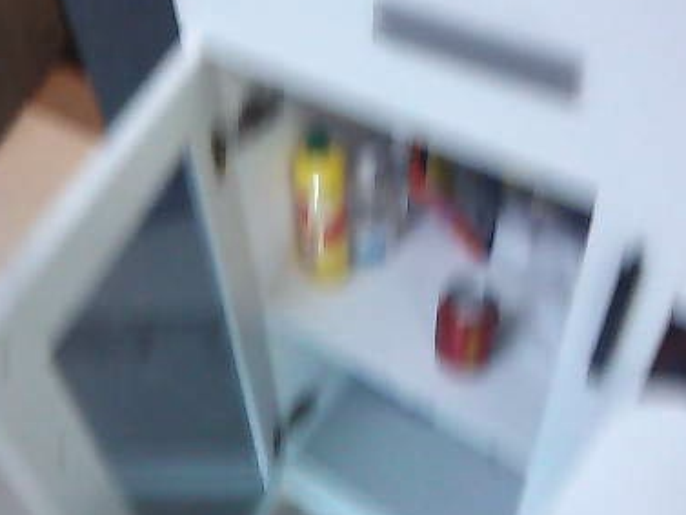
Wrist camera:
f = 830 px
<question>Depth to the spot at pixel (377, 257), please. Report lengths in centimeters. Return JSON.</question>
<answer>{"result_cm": 106.8}</answer>
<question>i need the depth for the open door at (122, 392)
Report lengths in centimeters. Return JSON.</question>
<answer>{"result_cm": 74.4}</answer>
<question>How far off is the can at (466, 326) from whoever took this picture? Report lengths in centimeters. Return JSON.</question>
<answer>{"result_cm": 89.5}</answer>
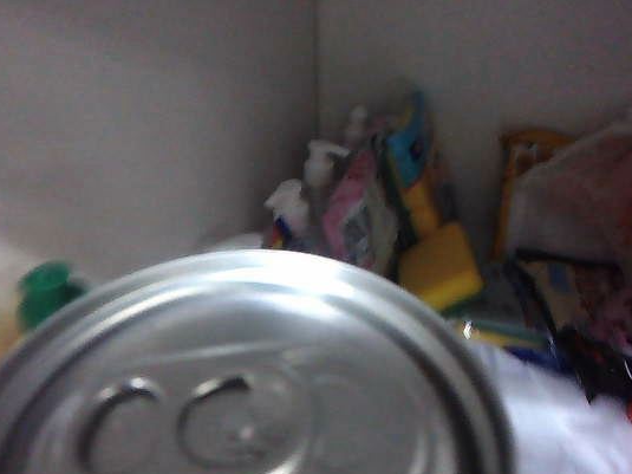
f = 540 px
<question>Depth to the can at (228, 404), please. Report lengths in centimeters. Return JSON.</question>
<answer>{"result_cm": 16.1}</answer>
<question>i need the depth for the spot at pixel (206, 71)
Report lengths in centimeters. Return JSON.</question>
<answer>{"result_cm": 38.9}</answer>
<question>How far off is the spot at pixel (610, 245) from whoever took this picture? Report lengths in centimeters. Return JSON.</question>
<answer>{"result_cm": 51.6}</answer>
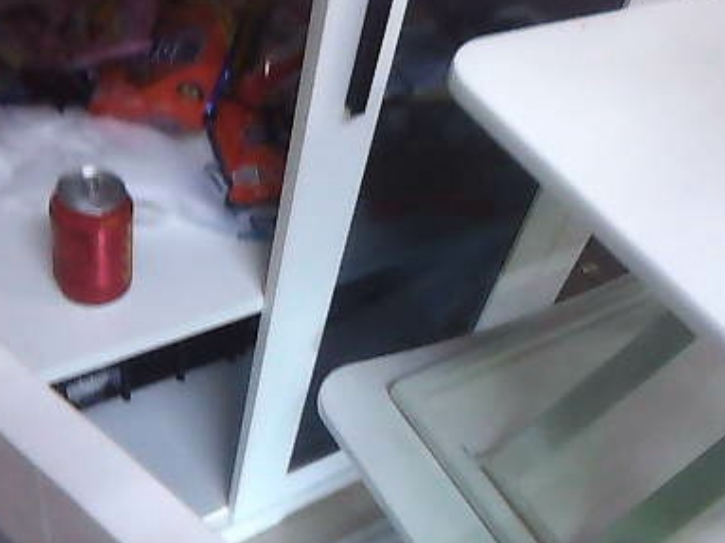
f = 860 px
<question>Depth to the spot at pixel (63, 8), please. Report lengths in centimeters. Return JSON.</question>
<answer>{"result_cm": 94.6}</answer>
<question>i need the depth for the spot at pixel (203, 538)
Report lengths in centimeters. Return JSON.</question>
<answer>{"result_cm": 20.1}</answer>
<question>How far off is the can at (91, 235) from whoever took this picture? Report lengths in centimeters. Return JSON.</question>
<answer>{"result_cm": 68.7}</answer>
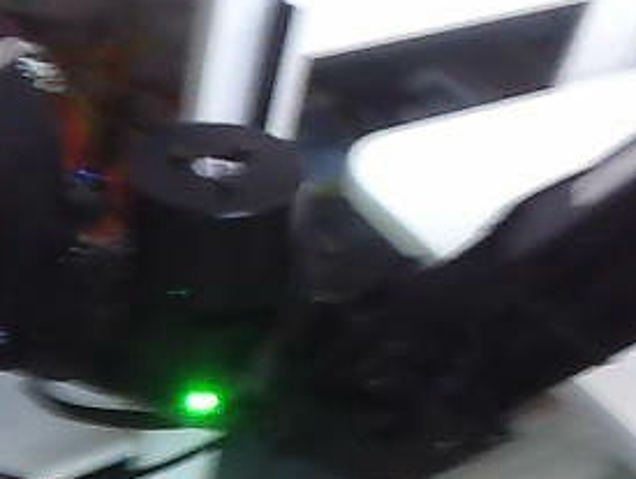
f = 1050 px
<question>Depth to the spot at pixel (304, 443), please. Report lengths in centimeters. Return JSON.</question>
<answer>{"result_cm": 38.6}</answer>
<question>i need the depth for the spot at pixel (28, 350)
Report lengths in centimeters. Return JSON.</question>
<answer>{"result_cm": 41.2}</answer>
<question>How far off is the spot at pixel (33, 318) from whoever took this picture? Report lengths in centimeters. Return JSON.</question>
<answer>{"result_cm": 40.4}</answer>
